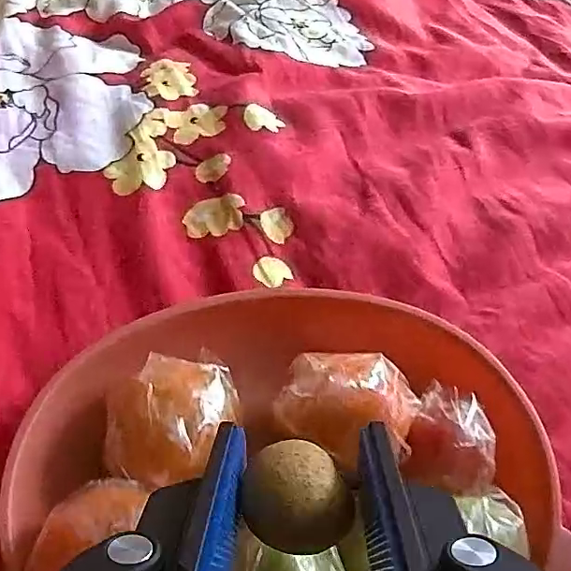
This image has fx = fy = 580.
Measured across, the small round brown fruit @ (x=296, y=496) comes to 0.8 inches.
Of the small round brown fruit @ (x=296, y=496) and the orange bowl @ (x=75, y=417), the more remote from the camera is the orange bowl.
